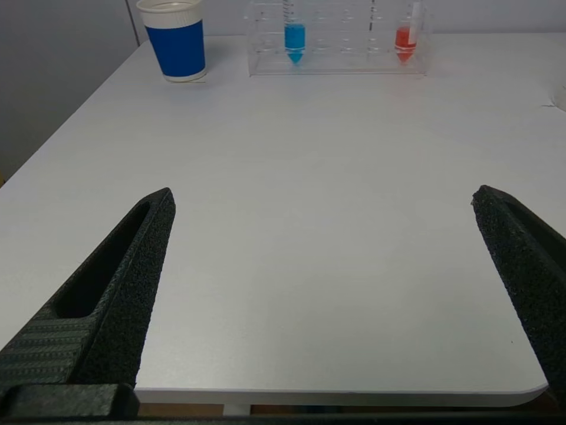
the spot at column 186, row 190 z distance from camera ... 33.5 centimeters
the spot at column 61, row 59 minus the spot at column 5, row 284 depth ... 45.5 centimeters
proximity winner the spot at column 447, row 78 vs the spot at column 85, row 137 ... The spot at column 85, row 137
